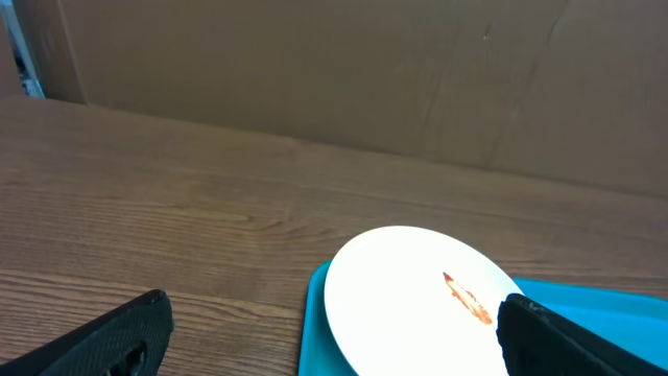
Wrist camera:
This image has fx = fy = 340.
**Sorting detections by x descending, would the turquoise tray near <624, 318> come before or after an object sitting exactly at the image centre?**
Before.

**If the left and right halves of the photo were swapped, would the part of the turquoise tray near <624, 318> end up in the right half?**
No.

